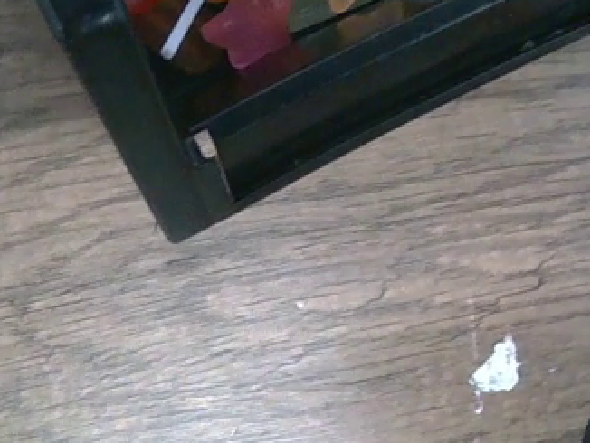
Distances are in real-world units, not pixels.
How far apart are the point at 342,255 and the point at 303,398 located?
0.128 feet

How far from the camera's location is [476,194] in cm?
19.0

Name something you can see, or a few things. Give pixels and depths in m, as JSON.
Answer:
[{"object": "black bin", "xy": [123, 111], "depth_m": 0.104}]

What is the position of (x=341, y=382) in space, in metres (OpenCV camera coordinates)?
(0.012, 0.042, 0.188)

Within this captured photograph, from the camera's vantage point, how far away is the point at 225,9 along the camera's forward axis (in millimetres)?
160

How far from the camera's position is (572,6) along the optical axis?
151mm

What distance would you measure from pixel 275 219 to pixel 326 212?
0.52 inches

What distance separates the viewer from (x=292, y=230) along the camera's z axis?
0.589 feet

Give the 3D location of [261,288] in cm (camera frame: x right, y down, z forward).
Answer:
(-0.9, 1.7, 18.0)

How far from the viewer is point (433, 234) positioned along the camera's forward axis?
0.620 ft

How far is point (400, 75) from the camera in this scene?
0.463 ft

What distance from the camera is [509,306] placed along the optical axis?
0.20m

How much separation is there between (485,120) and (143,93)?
11.2cm

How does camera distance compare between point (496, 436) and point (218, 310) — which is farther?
point (496, 436)

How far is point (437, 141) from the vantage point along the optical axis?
0.19 m

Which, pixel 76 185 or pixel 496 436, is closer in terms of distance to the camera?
pixel 76 185

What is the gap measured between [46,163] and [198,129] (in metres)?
0.06

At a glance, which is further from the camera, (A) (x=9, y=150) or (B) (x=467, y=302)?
(B) (x=467, y=302)
